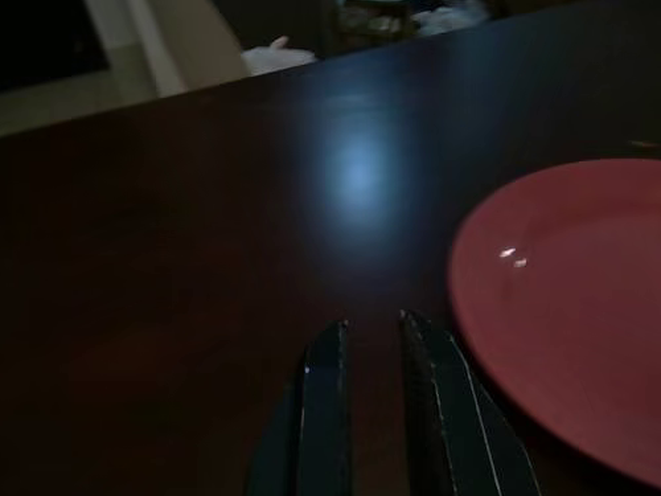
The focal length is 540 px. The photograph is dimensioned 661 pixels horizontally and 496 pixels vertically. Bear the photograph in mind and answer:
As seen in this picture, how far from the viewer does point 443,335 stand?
0.314 ft

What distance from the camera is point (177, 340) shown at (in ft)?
0.858

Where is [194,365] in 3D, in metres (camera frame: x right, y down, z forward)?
(-0.062, 0.054, 0.249)

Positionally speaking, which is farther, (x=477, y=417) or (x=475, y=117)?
(x=475, y=117)

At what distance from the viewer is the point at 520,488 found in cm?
6.7

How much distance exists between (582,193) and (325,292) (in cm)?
15.1

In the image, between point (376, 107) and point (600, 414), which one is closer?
point (600, 414)

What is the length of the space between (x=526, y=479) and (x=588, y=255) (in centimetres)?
23.5

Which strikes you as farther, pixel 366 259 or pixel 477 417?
pixel 366 259

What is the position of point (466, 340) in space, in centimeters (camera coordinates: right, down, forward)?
(5.5, 3.8, 21.9)

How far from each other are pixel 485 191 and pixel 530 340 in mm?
131

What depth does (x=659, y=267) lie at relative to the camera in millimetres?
264

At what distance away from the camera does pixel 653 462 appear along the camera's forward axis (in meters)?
0.179

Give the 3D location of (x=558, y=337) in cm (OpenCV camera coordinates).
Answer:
(10.0, 4.0, 23.7)

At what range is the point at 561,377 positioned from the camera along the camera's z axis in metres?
0.218

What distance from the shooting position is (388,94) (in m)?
0.456

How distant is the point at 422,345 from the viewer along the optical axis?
0.092 m

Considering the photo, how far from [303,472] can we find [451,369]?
0.096 feet

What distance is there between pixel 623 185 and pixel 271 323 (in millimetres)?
207

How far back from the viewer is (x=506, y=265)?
0.268 m

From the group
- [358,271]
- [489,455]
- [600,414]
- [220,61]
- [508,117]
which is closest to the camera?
[489,455]

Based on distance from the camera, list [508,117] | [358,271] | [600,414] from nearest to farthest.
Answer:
[600,414] → [358,271] → [508,117]

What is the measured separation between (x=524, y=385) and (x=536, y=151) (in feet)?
0.702
